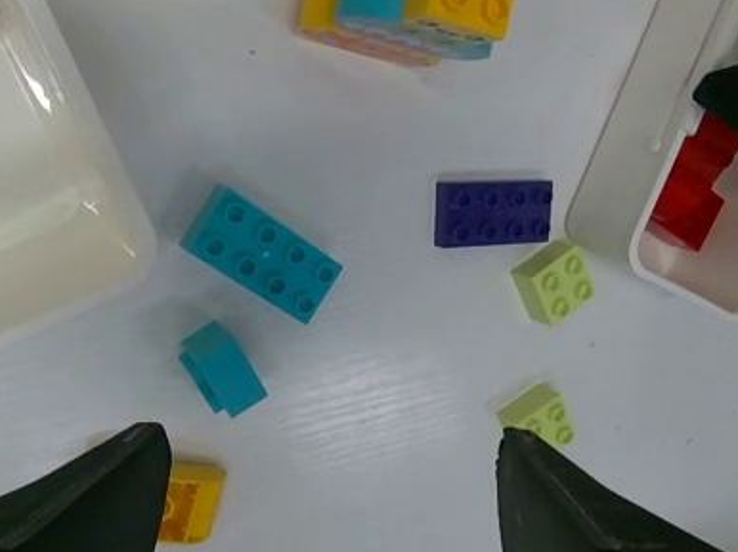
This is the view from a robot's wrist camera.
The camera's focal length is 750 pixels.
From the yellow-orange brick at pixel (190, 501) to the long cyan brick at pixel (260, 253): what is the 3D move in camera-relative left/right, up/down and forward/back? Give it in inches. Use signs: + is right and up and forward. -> [1, 4, -1]
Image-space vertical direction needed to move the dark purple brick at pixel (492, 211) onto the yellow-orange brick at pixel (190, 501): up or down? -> down
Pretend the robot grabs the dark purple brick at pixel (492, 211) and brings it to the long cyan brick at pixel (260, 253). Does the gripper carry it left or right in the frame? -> left
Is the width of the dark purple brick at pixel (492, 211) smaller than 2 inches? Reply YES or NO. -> YES
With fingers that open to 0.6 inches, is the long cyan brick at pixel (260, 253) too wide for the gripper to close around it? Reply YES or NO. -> YES
